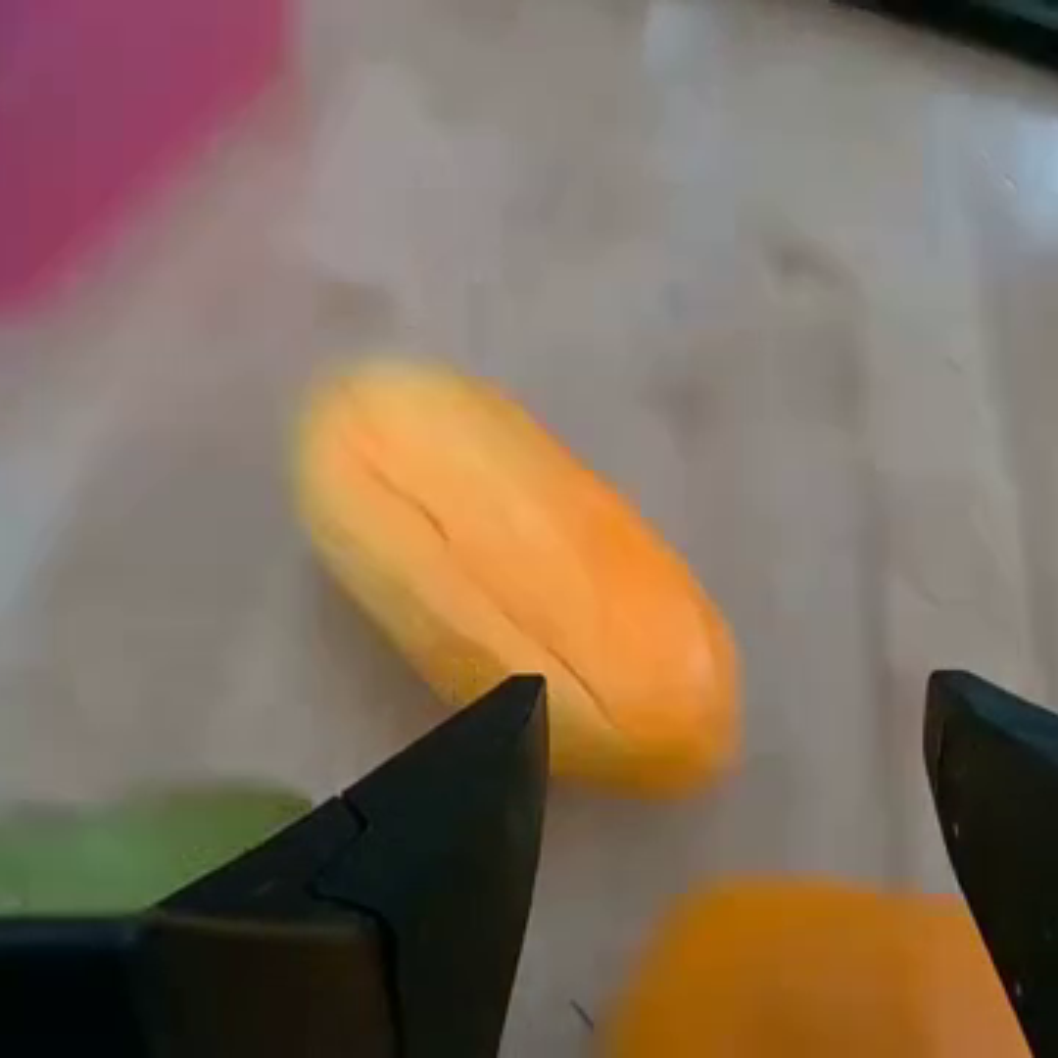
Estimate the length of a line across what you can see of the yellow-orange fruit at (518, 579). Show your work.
Physical size ≈ 4.7 cm
Opposite edges: (421, 672), (611, 491)
Apparent size = √((611 − 421)² + (672 − 491)²) = 262 px
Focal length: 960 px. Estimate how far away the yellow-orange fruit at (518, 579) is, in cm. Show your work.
Depth = focal length × physical size ÷ apparent size = 960 × 4.7 ÷ 262 = 17.2 cm
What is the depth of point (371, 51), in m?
0.339
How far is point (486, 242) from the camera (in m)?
0.292
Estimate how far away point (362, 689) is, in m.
0.197
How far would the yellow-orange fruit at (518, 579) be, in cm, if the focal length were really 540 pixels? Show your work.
Depth = focal length × physical size ÷ apparent size = 540 × 4.7 ÷ 262 = 9.7 cm
